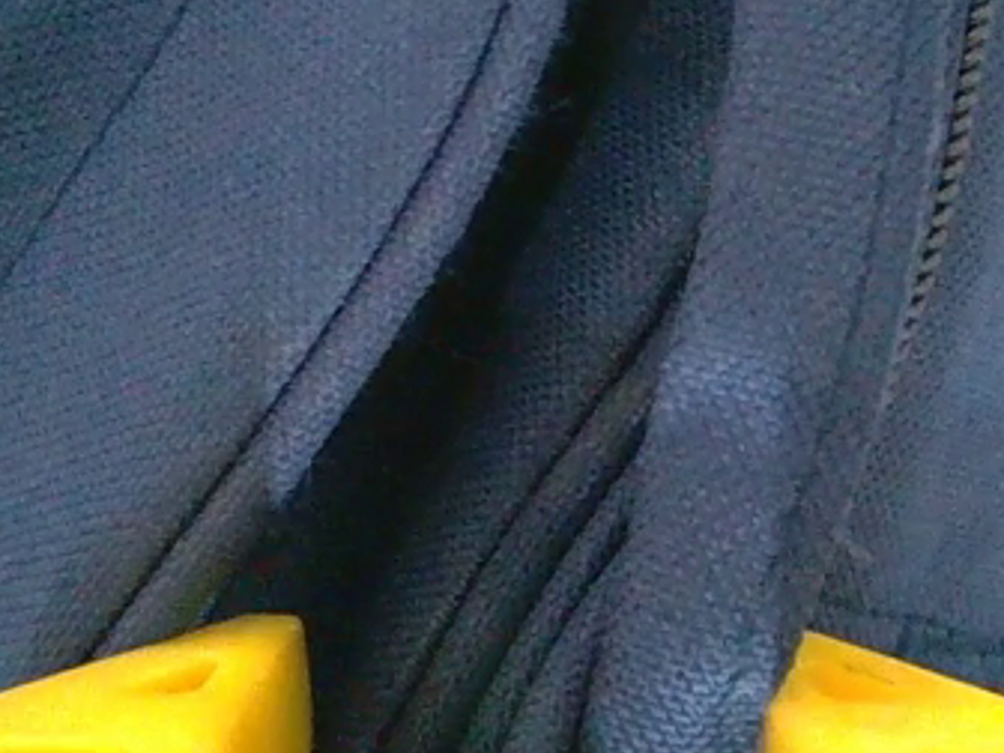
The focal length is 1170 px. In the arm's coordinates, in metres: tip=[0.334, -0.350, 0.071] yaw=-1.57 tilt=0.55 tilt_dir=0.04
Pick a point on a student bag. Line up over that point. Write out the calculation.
Student bag: at (234, 115)
Spot straight below the gripper: (509, 682)
Gap right in the picture ≈ -0.023 m
Gap up in the picture ≈ 0.046 m
Picture right, in the arm's axes = (cos(yaw), sin(yaw)) = (cos(-1.57), sin(-1.57)) = (0.001, -1.000)
Picture up, in the arm's axes = (-sin(yaw), cos(yaw)) = (1.000, 0.001)
Move = gap right × picture right + gap up × picture up = -0.023 × (0.001, -1.000) + 0.046 × (1.000, 0.001) = (0.046, 0.023) m
Target = tip + move = (0.334, -0.350) + (0.046, 0.023) = (0.380, -0.327) m
Distance to move = √(0.046² + 0.023²) = 0.051 m
Already lined up (within 0.02 m)? 0.051 ≥ 0.02, so no
